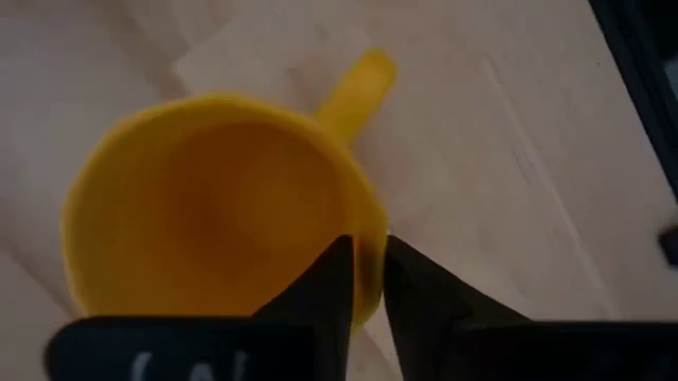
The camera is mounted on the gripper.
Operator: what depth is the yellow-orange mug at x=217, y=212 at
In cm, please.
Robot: Approx. 14.5 cm.
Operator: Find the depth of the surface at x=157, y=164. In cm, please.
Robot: Approx. 11.5 cm.
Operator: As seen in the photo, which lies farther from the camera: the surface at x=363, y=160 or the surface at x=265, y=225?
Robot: The surface at x=363, y=160.
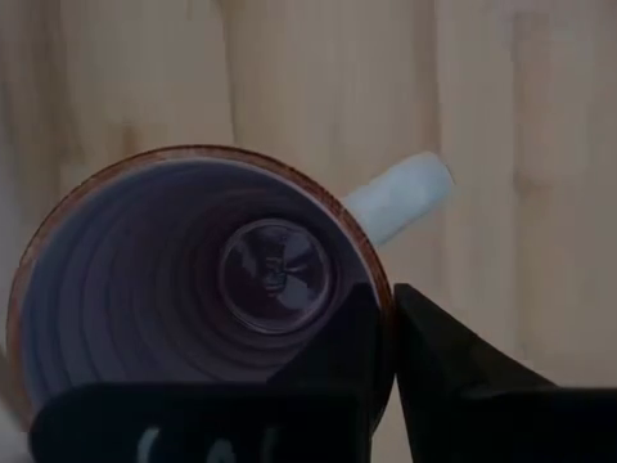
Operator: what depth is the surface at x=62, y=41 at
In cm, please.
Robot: Approx. 30.2 cm.
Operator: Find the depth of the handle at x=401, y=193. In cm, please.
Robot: Approx. 13.3 cm.
